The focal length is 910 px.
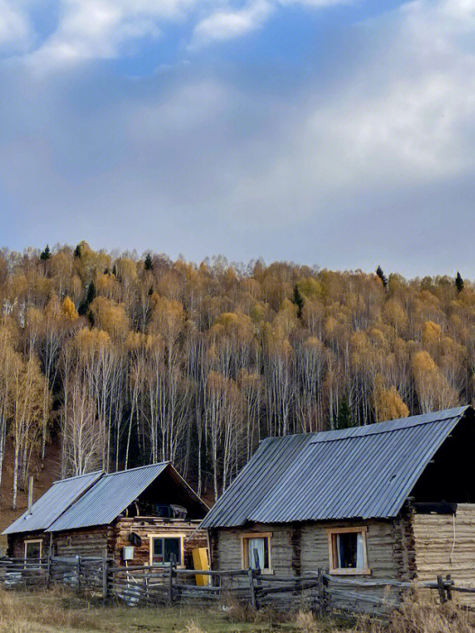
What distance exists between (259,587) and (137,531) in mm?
13906

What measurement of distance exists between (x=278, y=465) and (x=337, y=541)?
5514 mm

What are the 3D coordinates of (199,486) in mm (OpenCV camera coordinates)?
(-3353, 14615, 80292)

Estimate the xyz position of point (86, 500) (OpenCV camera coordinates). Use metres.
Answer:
(-7.24, 8.75, 44.29)

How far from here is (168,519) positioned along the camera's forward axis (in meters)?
41.4

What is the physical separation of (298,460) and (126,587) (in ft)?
25.0

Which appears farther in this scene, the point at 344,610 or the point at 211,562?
the point at 211,562

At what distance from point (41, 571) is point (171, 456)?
130 ft

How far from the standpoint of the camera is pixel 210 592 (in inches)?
1158

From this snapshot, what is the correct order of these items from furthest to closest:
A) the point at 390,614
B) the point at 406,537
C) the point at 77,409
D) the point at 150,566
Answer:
the point at 77,409
the point at 150,566
the point at 406,537
the point at 390,614

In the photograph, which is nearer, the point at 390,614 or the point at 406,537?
the point at 390,614

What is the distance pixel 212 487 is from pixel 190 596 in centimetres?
4994

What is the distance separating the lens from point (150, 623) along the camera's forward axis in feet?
85.4

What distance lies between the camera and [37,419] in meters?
78.8

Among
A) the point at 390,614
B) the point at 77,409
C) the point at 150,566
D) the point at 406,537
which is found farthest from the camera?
the point at 77,409

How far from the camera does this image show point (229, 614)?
27.1 m

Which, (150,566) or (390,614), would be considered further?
(150,566)

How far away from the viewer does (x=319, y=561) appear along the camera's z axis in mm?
29731

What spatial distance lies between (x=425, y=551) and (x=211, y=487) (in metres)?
53.9

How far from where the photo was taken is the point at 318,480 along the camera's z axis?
31515mm

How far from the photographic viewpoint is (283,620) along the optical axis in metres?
25.4

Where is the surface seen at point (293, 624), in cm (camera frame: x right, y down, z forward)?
(141, 792, 2456)

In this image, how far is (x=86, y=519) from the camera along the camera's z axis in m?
41.5
